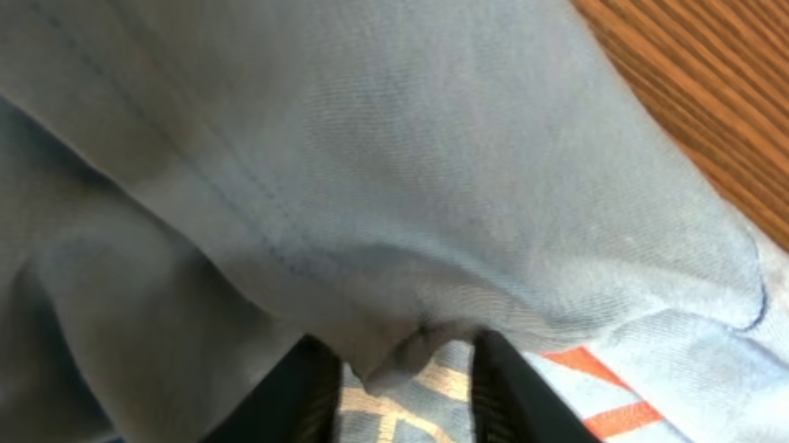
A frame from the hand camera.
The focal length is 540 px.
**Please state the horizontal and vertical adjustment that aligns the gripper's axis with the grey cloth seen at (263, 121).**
left by 0.022 meters; up by 0.041 meters

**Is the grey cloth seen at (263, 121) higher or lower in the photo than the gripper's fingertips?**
higher

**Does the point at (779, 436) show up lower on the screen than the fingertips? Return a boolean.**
true

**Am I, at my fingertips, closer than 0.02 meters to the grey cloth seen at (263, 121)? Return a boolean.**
false

